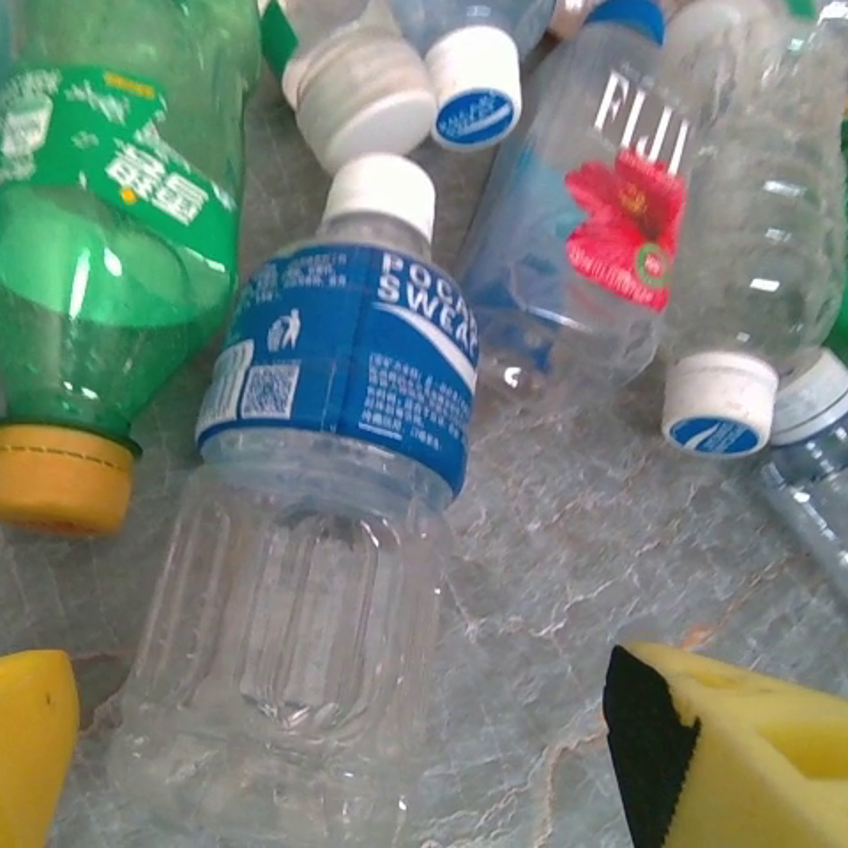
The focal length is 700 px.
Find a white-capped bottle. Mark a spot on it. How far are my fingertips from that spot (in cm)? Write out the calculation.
Where the fingertips would meet: pixel (335, 682), depth ≈ 9.4 cm
White-capped bottle: pixel (357, 89), depth ≈ 19.1 cm
Ahead = object depth − fingertip depth = 19.1 − 9.4 = 9.7 cm
Right of the fingertips ≈ 0.7 cm
Down from the fingertips ≈ -12.8 cm
Total distance = √(ahead² + right² + down²) = √(9.7² + 0.7² + (-12.8)²) = 16.1 cm
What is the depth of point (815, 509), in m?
0.234
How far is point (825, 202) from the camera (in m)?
0.222
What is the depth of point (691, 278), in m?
0.219
